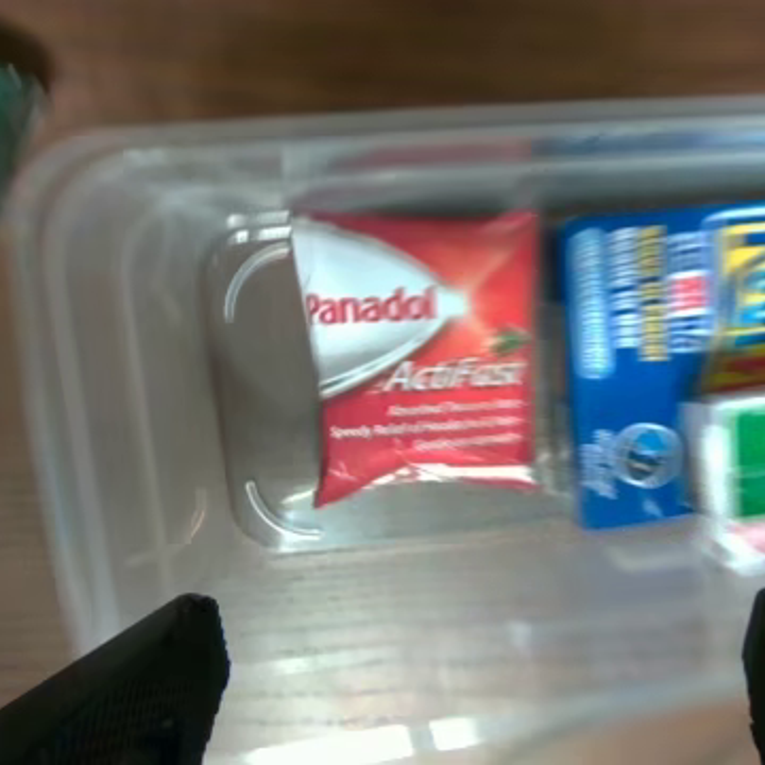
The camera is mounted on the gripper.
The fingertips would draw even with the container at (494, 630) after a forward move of 12.1 centimeters.
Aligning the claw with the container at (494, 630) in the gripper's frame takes 1.0 centimeters to the right and 12.4 centimeters down.
